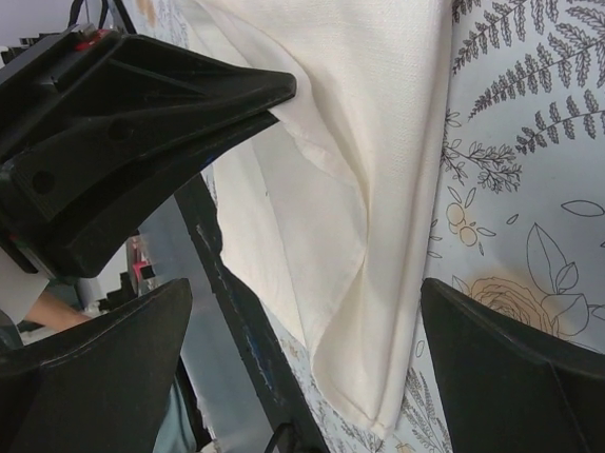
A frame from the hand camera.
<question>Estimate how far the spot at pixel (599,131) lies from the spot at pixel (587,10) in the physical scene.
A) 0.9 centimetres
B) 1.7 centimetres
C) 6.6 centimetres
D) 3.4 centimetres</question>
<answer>D)</answer>
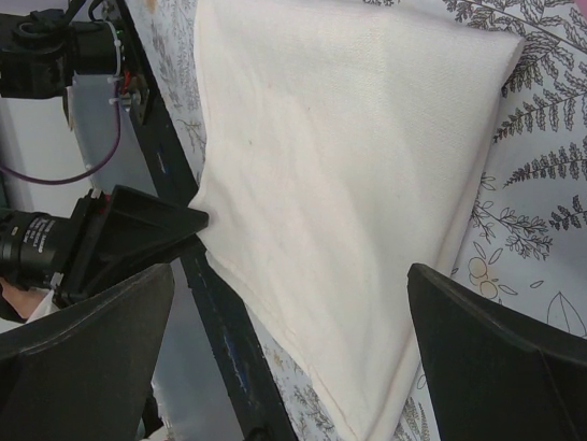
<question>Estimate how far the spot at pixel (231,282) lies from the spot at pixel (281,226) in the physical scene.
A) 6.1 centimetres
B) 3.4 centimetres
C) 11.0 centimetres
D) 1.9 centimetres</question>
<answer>C)</answer>
